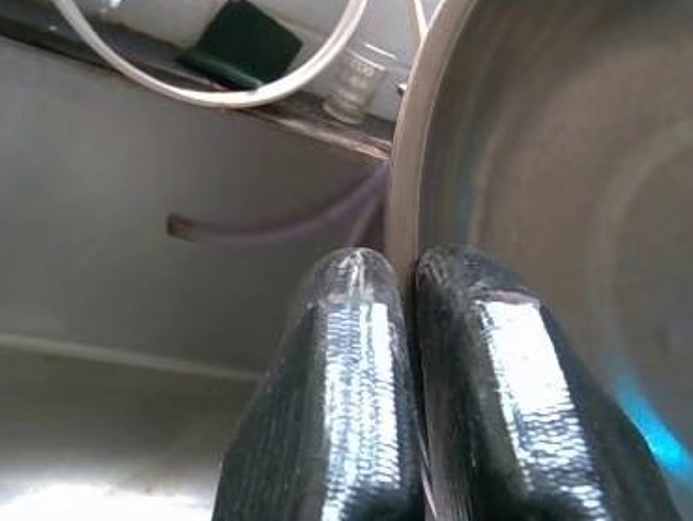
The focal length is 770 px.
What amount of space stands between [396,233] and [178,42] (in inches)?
18.25

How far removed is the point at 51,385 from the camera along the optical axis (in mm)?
536

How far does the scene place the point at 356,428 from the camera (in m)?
0.06

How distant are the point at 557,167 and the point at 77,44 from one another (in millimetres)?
383

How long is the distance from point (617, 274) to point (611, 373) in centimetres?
2.3

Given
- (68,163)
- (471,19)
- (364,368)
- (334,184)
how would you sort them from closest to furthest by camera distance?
(364,368), (471,19), (68,163), (334,184)

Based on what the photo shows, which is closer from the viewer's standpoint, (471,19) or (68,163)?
(471,19)

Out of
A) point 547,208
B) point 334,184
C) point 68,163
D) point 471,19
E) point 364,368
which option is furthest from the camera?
point 334,184

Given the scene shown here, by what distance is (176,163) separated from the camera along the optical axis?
0.51 metres

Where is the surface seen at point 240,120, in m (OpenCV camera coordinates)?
(-0.073, -0.096, 0.511)

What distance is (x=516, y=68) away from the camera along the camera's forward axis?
13.8 cm

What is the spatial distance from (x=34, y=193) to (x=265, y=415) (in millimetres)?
473

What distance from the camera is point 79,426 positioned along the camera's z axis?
51.9cm

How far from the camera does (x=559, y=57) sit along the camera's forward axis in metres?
0.15

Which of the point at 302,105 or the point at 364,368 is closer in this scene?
the point at 364,368

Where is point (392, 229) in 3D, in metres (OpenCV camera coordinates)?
(0.006, -0.004, 0.103)

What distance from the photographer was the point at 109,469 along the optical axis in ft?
1.64

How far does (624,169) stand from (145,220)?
424 millimetres

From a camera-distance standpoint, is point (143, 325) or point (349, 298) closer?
point (349, 298)

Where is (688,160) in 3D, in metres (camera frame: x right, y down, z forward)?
(0.074, -0.022, 0.160)

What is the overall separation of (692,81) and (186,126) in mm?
390

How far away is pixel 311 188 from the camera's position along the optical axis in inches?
21.92

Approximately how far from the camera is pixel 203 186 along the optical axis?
20.81 inches
